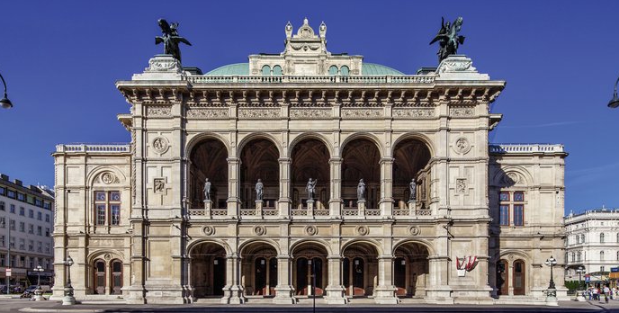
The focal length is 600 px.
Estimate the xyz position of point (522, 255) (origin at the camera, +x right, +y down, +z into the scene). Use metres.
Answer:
(17.03, 7.96, 47.65)

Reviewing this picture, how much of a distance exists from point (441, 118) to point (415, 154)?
8352mm

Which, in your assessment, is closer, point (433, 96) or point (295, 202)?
point (433, 96)

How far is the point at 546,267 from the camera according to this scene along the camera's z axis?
47.2 meters

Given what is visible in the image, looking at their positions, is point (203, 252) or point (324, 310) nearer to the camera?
point (324, 310)

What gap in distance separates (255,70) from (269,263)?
16667 millimetres

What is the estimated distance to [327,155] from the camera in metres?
51.7

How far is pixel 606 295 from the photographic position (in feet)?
169

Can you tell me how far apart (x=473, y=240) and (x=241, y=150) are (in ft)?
58.8

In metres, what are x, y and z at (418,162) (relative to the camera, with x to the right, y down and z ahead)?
(9.40, 0.50, 51.20)

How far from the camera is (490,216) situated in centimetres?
4713

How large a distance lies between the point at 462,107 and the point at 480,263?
37.1ft

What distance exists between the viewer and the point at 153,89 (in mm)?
42649

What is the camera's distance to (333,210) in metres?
43.1

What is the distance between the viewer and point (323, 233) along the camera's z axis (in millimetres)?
43053

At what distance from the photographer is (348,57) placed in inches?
2025

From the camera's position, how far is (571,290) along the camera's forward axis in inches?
3053

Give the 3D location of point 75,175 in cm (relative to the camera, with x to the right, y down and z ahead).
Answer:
(-1946, 161, 4950)

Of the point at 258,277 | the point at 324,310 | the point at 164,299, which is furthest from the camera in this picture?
the point at 258,277

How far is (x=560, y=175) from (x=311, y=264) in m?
21.4

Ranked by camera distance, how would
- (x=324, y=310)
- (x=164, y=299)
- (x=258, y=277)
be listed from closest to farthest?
(x=324, y=310) → (x=164, y=299) → (x=258, y=277)

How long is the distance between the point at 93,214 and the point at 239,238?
14.6 m

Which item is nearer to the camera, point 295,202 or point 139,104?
point 139,104
